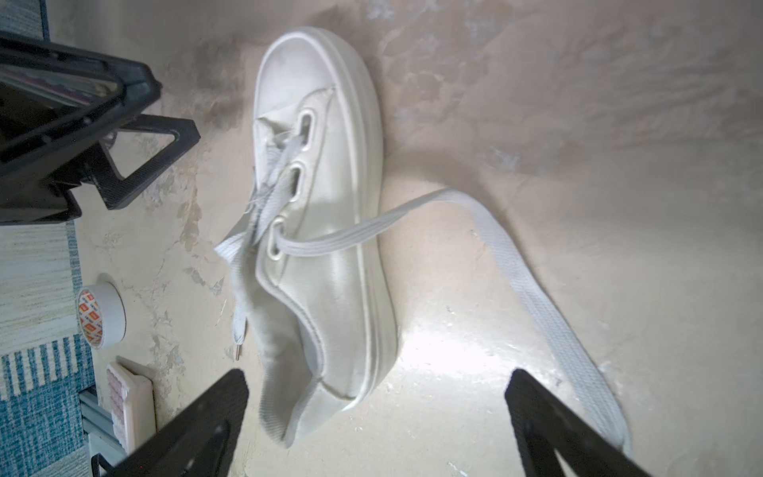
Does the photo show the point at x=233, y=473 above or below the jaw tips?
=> Below.
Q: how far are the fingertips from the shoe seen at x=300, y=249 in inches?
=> 3.3in.
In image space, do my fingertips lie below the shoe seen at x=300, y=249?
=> Yes.
